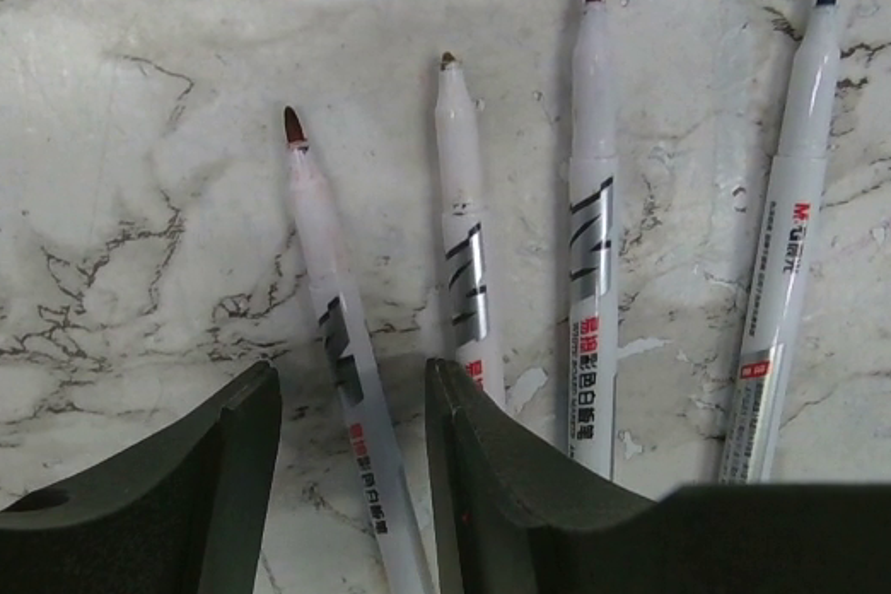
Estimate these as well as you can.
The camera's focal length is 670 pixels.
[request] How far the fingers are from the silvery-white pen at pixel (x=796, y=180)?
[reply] 0.103 meters.
